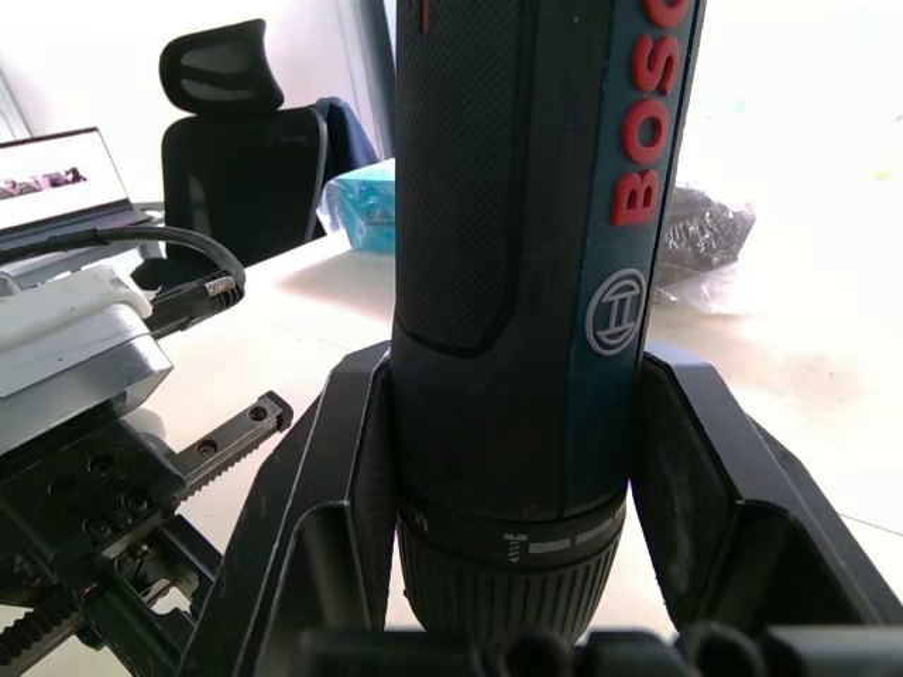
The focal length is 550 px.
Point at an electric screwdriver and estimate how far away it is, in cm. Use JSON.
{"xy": [541, 106], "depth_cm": 5.8}
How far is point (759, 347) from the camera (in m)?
0.35
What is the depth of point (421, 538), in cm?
8.4
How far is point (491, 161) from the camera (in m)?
0.06
